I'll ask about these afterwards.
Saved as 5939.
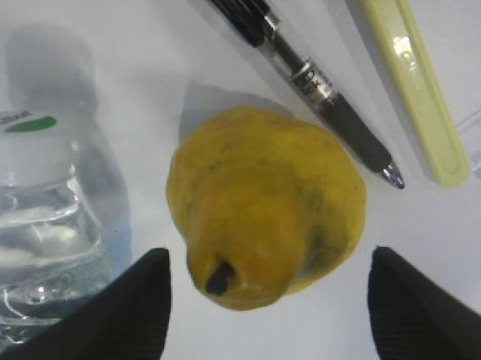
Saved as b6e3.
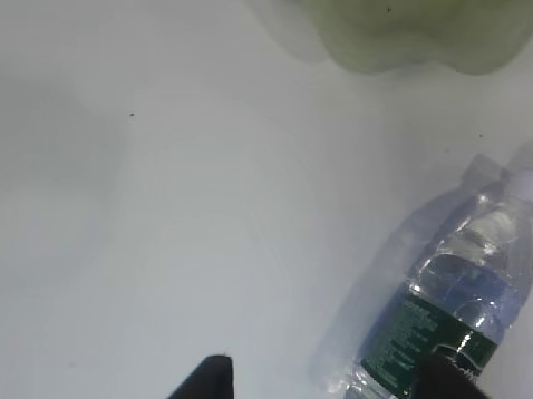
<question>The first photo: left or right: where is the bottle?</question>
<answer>left</answer>
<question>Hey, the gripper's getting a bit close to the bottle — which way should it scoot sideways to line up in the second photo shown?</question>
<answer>right</answer>
